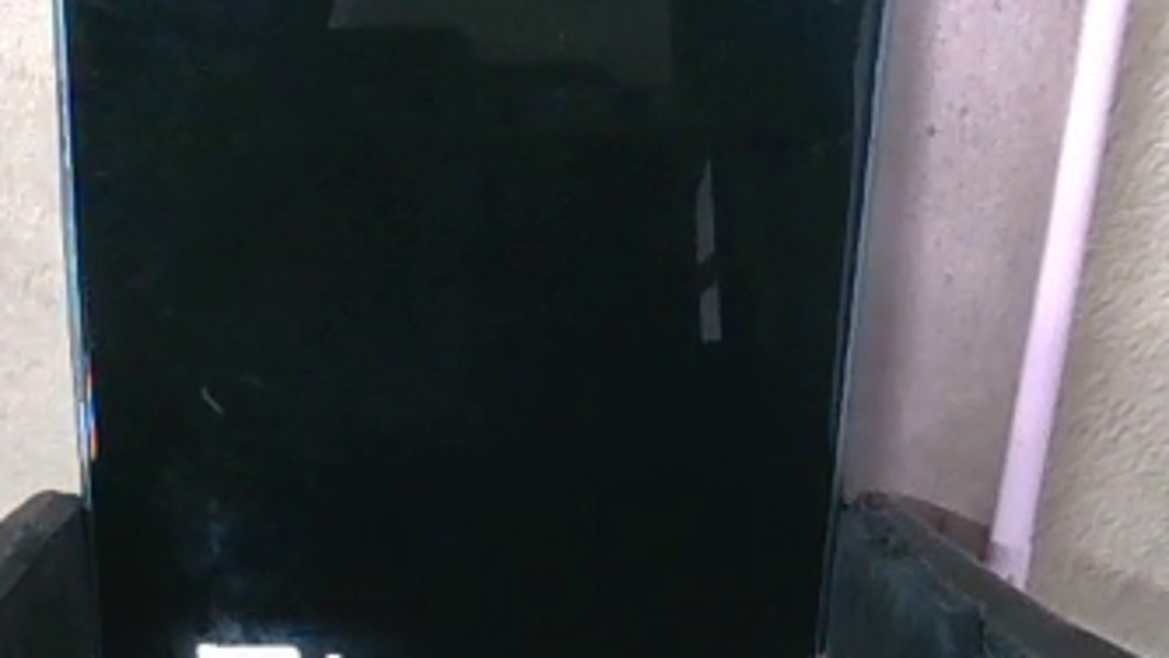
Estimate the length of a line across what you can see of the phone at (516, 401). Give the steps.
Physical span ≈ 6.9 cm
Endpoints: (78, 396), (841, 405)
Span in pixels = √((841 - 78)² + (405 - 396)²) = 763 px
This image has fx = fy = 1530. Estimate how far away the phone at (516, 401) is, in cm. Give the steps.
Distance from the camera = focal length · physical span / span in pixels = 1530 · 6.9 / 763 = 13.8 cm
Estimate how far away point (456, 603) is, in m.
0.144
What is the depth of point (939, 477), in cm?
15.3
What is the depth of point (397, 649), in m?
0.145
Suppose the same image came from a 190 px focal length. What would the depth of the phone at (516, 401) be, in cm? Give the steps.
Distance from the camera = focal length · physical span / span in pixels = 190 · 6.9 / 763 = 1.7 cm
